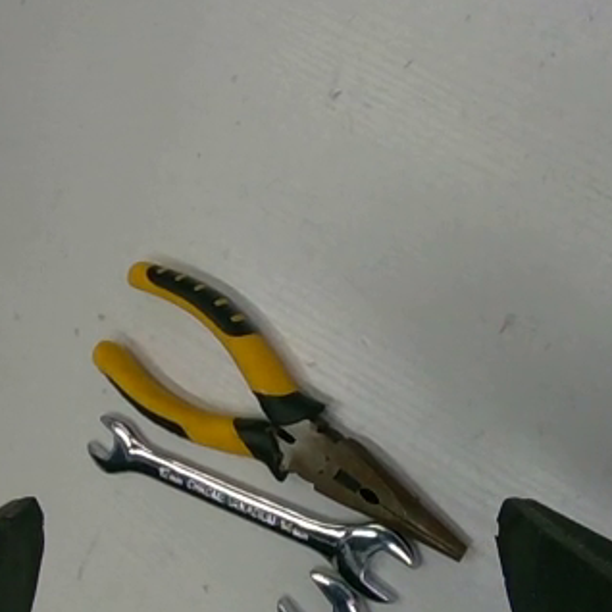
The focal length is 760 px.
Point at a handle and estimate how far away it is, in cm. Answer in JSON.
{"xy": [281, 401], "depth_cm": 27.2}
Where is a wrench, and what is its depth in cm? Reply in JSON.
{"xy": [347, 545], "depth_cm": 27.4}
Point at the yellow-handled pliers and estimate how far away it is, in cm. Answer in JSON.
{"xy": [295, 439], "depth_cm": 27.3}
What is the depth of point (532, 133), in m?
0.236
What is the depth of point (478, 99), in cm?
24.3
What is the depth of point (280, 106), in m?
0.275
